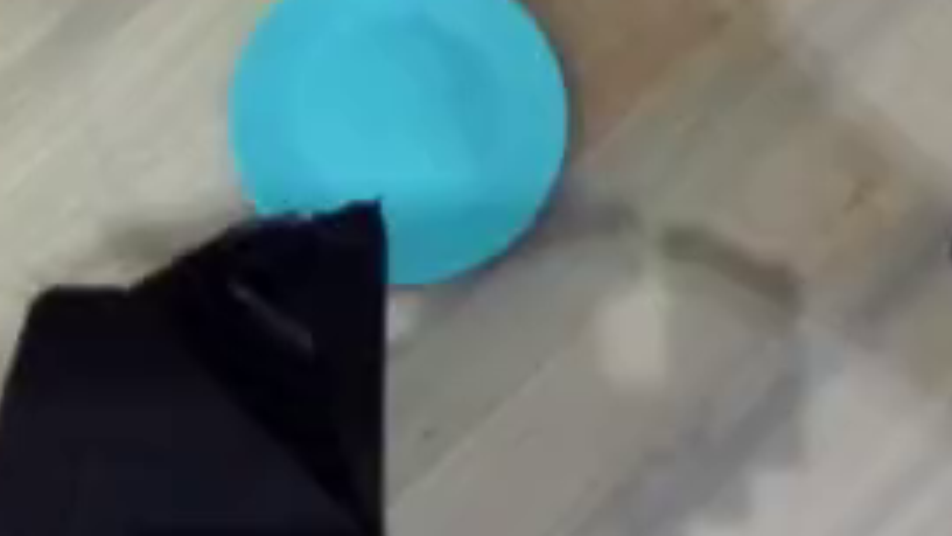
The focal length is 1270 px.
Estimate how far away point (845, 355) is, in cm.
43.4
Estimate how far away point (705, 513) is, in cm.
42.3
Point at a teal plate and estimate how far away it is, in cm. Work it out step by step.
Position in the image: (400, 113)
Edge pixels: (254, 30), (554, 188)
Size in the image = √((554 - 254)² + (188 - 30)²) = 339 px
Physical size ≈ 11.6 cm
Depth = focal length × physical size / size in the image = 1270 × 11.6 / 339 = 43.5 cm
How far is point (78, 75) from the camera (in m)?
0.439
